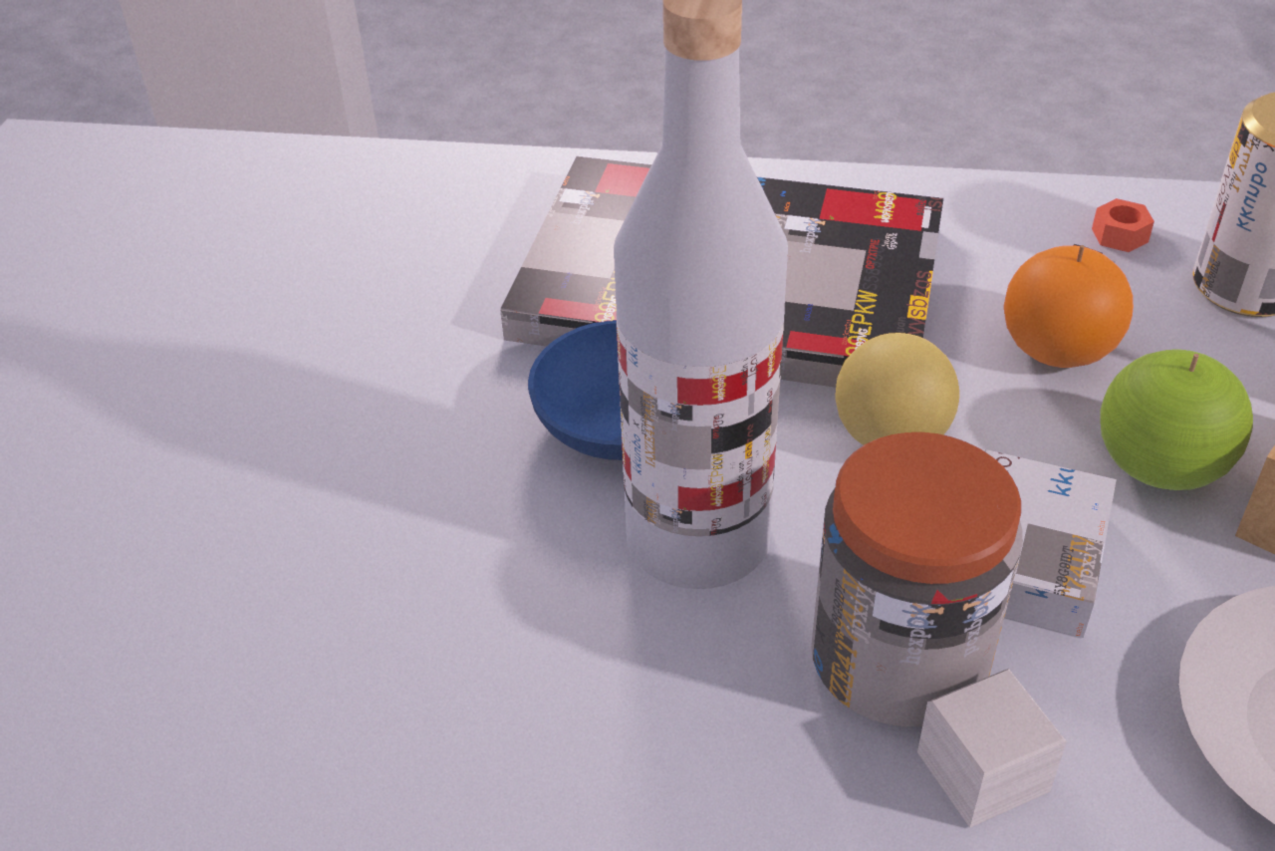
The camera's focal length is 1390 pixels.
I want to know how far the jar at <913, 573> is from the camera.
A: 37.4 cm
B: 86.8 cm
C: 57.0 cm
C: 57.0 cm
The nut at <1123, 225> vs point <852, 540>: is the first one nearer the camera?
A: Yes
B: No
B: No
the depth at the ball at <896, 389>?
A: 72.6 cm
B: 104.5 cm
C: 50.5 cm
A: 72.6 cm
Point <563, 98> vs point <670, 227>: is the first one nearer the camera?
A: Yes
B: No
B: No
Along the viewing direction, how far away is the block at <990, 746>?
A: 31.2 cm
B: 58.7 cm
B: 58.7 cm
